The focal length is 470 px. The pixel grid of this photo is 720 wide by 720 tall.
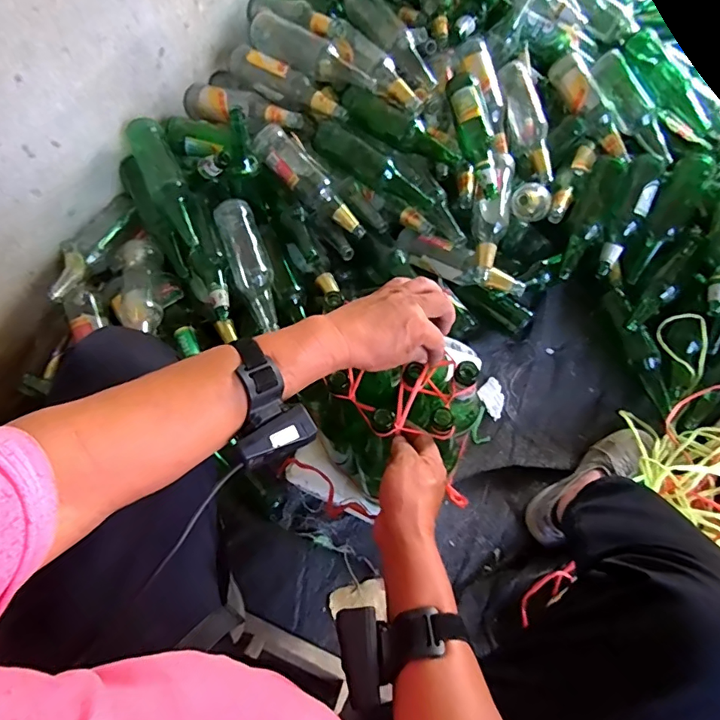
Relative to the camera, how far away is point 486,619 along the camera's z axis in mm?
760

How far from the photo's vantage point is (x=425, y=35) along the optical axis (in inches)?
36.33

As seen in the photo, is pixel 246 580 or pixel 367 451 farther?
pixel 246 580

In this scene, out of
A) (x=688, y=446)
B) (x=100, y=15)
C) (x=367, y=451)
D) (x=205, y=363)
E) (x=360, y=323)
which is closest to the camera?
(x=205, y=363)

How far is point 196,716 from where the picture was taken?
11.32 inches

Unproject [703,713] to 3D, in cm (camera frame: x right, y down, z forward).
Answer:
(21.8, 22.4, 30.0)

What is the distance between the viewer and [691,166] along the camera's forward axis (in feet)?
2.997

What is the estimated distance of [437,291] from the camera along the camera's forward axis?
1.690ft

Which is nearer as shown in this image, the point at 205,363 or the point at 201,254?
the point at 205,363

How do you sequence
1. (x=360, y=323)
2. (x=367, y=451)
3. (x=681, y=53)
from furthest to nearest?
(x=681, y=53) → (x=367, y=451) → (x=360, y=323)

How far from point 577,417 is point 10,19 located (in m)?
1.064

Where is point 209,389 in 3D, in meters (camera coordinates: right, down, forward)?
(-0.121, 0.024, 0.383)

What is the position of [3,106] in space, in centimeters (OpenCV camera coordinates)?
(-49.7, -35.3, 66.0)

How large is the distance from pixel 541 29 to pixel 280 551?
1.155m

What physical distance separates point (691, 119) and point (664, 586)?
3.187 ft

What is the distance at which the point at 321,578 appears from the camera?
0.784m

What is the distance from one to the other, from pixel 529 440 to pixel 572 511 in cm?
21.8

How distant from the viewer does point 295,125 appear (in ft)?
2.874

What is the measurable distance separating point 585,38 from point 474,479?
102.0 centimetres

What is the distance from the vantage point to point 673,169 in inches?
36.66

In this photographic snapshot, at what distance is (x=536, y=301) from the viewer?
0.985m

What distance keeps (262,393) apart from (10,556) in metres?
0.193

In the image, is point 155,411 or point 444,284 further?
point 444,284
